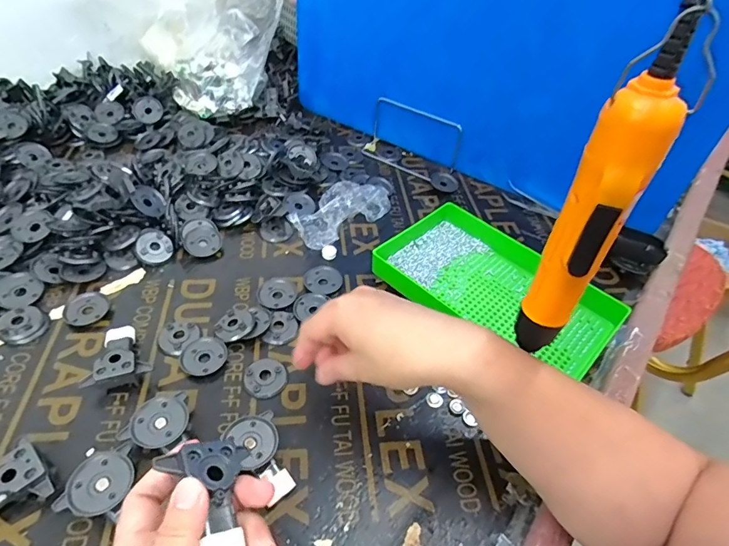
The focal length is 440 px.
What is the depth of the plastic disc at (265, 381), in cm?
41.9
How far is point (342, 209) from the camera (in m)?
0.590
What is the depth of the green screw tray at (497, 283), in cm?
50.1
